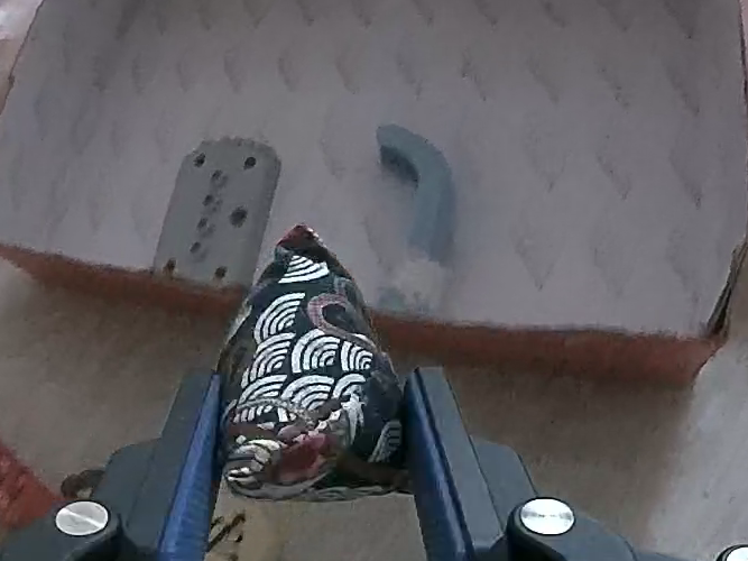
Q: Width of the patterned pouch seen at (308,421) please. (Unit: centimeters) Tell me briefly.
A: The physical width of the patterned pouch seen at (308,421) comes out to 3.0 cm.
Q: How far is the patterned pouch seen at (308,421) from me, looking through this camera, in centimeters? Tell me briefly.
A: The distance from the camera to the patterned pouch seen at (308,421) is 10.3 cm.
